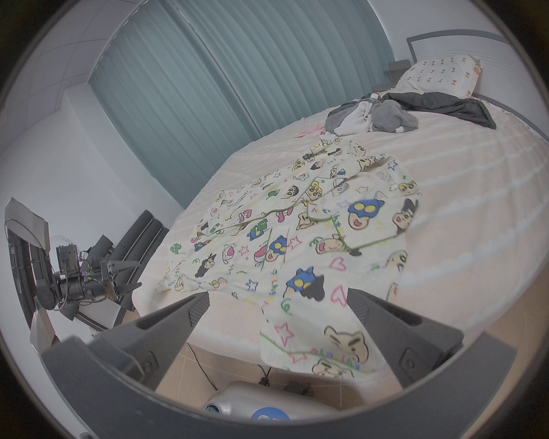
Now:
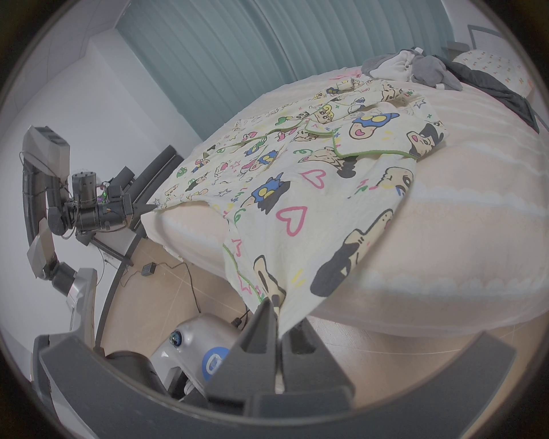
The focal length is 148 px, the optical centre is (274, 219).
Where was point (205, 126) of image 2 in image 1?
[179, 188]
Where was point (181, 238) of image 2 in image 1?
[200, 338]
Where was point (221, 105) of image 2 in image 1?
[193, 166]
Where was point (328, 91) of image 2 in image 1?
[304, 157]
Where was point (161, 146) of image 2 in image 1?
[137, 211]
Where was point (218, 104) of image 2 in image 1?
[190, 165]
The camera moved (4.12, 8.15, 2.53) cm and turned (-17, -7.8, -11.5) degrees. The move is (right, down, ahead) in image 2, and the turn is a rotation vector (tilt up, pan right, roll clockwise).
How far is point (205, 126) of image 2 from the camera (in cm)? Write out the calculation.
In image 1: (179, 188)
Lens distortion: too large to triangulate
Depth by eye ≈ 185.5 cm
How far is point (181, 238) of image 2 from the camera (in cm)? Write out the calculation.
In image 1: (200, 338)
Lens distortion: too large to triangulate
Depth by eye ≈ 25.2 cm
